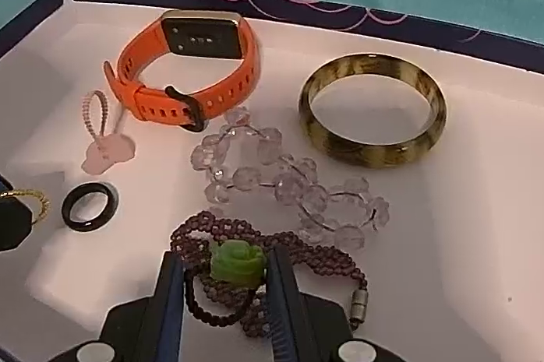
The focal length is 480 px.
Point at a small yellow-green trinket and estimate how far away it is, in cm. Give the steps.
Position in the image: (238, 264)
Edge pixels: (236, 287), (239, 240)
Apparent span = sqrt((239 - 236)^2 + (287 - 240)^2) = 47 px
True span ≈ 1.3 cm
Depth = focal length * true span / apparent span = 480 * 1.3 / 47 = 13.3 cm
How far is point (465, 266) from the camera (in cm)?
14.0
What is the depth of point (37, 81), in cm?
25.0
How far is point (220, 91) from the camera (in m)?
0.197
